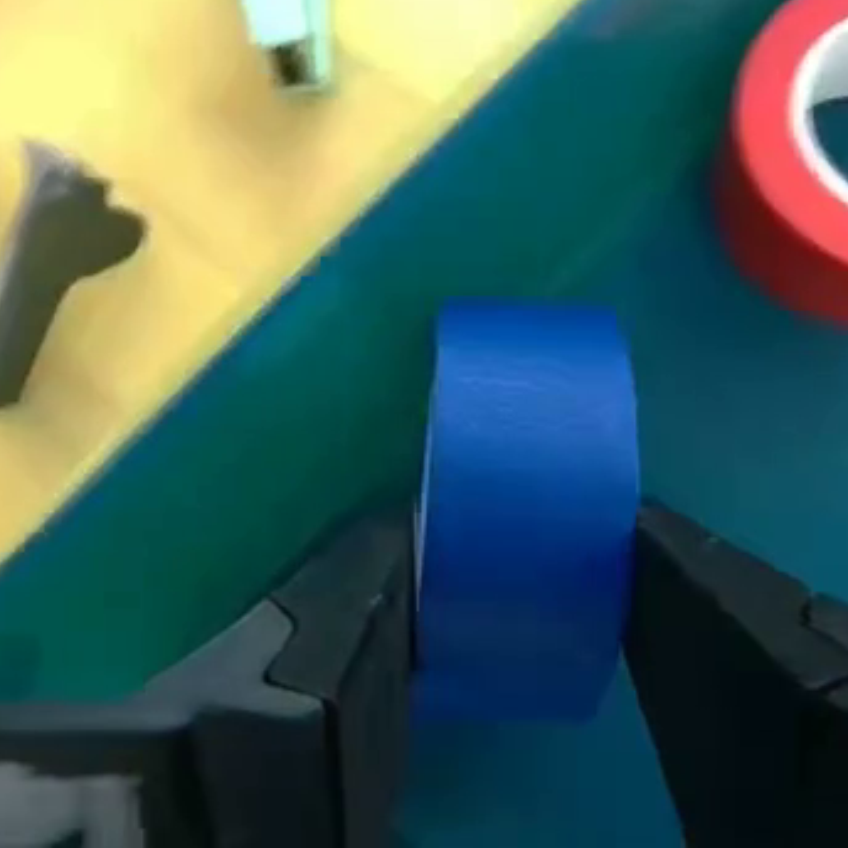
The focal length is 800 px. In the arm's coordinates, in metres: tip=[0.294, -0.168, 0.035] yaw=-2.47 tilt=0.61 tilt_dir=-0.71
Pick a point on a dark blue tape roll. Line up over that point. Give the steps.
Dark blue tape roll: at (528, 464)
Spot straight below the gripper: (532, 539)
Error right in the image ≈ 0.000 m
Error up in the image ≈ 0.008 m
Image right, in the arm's axes = (cos(yaw), sin(yaw)) = (cos(-2.47), sin(-2.47)) = (-0.783, -0.622)
Image up, in the arm's axes = (-sin(yaw), cos(yaw)) = (0.622, -0.783)
Move = error right × image right + error up × image up = 0.000 × (-0.783, -0.622) + 0.008 × (0.622, -0.783) = (0.005, -0.006) m
Target = tip + move = (0.294, -0.168) + (0.005, -0.006) = (0.299, -0.174) m
Length of the move = √(0.005² + (-0.006)²) = 0.008 m
Lined up before moving (within 0.02 m)? 0.008 < 0.02, so yes
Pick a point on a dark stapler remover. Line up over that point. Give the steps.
Dark stapler remover: at (30, 284)
Spot straight below the gripper: (532, 539)
Error right in the image ≈ -0.093 m
Error up in the image ≈ 0.048 m
Image right, in the arm's axes = (cos(yaw), sin(yaw)) = (cos(-2.47), sin(-2.47)) = (-0.783, -0.622)
Image up, in the arm's axes = (-sin(yaw), cos(yaw)) = (0.622, -0.783)
Move = error right × image right + error up × image up = -0.093 × (-0.783, -0.622) + 0.048 × (0.622, -0.783) = (0.103, 0.020) m
Target = tip + move = (0.294, -0.168) + (0.103, 0.020) = (0.397, -0.148) m
Length of the move = √(0.103² + 0.020²) = 0.105 m
Lined up before moving (within 0.02 m)? 0.105 ≥ 0.02, so no
